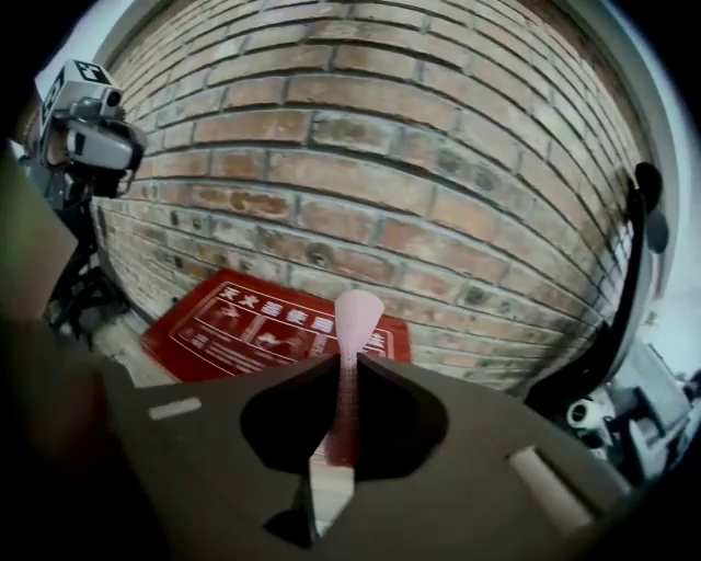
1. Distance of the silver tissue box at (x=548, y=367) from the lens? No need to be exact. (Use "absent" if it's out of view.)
absent
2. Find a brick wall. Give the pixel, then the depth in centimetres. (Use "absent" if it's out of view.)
(x=383, y=133), 18 cm
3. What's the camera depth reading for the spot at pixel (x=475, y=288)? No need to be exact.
around 26 cm
